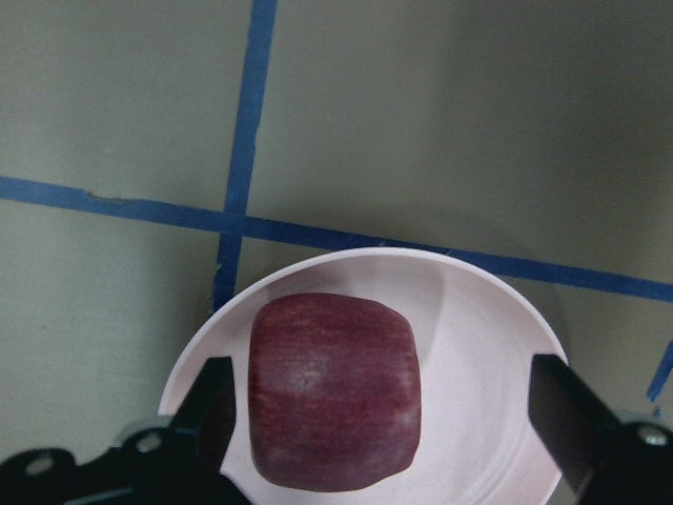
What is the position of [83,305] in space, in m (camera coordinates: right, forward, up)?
(-0.118, 0.222, -0.025)

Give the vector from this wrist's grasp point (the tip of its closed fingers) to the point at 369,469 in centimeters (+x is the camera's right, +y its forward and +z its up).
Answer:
(-0.3, 1.0, -3.7)

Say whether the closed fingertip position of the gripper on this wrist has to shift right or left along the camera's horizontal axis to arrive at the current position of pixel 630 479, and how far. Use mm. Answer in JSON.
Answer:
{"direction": "right", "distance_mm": 37}

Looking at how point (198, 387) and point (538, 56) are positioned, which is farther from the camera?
point (538, 56)

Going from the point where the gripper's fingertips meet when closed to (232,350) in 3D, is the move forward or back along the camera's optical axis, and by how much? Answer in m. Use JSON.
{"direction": "forward", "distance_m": 0.062}

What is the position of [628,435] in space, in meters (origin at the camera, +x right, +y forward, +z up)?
(0.059, 0.103, -0.039)

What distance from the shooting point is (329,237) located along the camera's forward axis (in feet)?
0.73

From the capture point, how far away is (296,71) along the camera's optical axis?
7.95 inches

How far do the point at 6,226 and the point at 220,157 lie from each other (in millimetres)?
96

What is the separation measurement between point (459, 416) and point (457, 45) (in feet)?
0.58

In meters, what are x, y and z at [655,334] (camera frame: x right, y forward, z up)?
(0.162, 0.256, -0.044)

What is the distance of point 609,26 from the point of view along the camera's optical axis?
20.8 centimetres

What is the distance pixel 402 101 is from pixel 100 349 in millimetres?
178

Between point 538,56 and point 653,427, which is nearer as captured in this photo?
point 653,427

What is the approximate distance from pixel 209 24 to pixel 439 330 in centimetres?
16.7

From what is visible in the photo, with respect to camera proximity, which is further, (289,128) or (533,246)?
(533,246)

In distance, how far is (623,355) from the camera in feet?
0.85

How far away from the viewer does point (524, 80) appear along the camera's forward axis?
212mm

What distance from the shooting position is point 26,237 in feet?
0.69

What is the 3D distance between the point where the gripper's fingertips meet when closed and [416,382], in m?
0.02

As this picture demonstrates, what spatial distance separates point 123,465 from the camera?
93 mm

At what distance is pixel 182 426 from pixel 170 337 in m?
0.13

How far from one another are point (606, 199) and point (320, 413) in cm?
16.8

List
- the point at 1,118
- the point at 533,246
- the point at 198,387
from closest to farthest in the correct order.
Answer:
the point at 198,387, the point at 1,118, the point at 533,246

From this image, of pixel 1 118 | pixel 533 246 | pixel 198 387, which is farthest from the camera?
pixel 533 246

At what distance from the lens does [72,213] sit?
0.21 metres

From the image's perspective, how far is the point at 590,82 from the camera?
0.703 ft
